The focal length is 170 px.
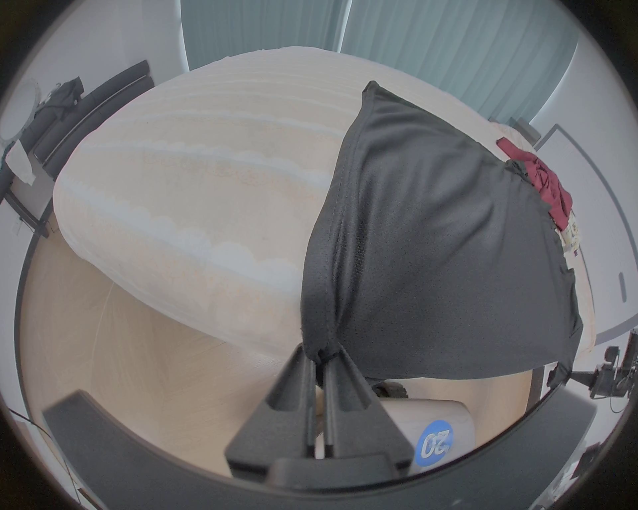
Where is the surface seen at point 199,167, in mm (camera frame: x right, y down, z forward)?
(-94, -69, 111)

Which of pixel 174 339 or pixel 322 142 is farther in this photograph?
pixel 174 339

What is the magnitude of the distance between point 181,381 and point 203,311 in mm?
523

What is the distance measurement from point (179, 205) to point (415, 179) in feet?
0.621

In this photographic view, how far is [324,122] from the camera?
0.162 meters

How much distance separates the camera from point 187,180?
10.5 centimetres

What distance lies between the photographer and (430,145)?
0.164 m

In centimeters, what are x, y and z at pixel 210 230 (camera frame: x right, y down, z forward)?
(-6.4, -1.5, 9.3)

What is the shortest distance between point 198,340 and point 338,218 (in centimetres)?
54.1

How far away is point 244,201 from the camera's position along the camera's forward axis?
0.341 ft

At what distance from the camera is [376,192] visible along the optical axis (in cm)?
12.0

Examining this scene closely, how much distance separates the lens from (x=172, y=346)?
382 mm

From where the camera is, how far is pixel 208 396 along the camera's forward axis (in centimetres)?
34.6

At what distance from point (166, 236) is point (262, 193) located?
70 mm

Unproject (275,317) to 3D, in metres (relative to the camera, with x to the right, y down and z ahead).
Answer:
(-0.024, 0.035, 0.091)

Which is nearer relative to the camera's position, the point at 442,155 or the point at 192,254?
the point at 192,254

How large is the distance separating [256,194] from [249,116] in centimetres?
12.7

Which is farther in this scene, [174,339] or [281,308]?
[174,339]

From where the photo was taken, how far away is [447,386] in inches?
17.29

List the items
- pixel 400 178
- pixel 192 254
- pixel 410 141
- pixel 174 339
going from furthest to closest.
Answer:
pixel 174 339 → pixel 410 141 → pixel 400 178 → pixel 192 254

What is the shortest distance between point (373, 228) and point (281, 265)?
0.222 feet

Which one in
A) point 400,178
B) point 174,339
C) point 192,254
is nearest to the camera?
point 192,254

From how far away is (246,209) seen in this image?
0.334 ft
